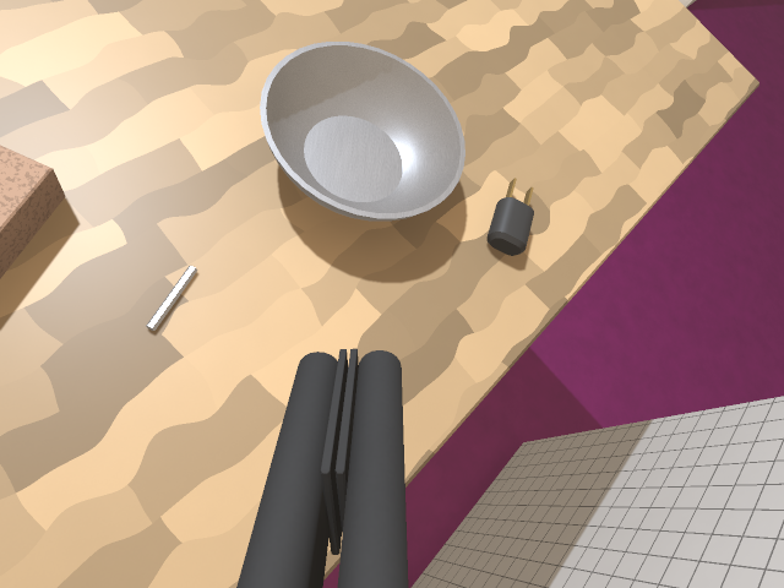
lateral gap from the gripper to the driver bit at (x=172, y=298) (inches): 3.7 to the left
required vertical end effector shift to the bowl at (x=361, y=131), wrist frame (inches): 0.4 up
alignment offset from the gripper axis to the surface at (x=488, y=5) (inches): 3.3 to the right, 3.3 up
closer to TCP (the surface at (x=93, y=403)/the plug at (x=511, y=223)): surface at (x=93, y=403)
